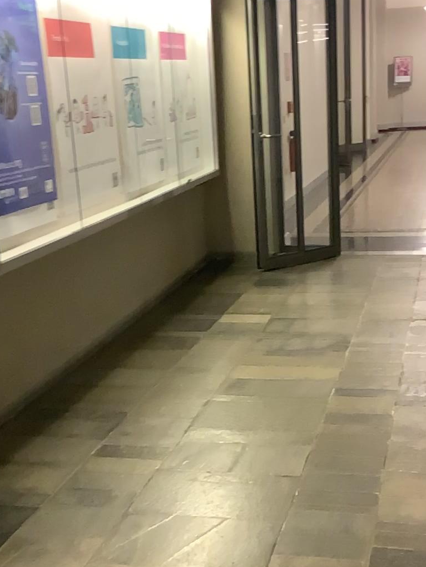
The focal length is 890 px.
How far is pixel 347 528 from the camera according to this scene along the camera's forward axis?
9.70ft

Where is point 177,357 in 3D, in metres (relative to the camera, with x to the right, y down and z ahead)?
(-0.20, 0.41, 4.92)

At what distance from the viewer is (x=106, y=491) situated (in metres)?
3.37

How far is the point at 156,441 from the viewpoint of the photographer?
380 cm

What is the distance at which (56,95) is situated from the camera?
4567 millimetres

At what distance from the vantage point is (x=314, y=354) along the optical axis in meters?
4.84

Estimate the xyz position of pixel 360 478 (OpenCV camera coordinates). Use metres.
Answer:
(0.56, 0.74, 3.32)

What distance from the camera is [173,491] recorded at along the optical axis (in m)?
3.32

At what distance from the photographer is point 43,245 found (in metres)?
4.19

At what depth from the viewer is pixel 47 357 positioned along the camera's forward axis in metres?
4.58

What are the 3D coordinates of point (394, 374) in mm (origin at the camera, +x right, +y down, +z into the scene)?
(917, 462, 4458)

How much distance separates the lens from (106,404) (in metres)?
4.31
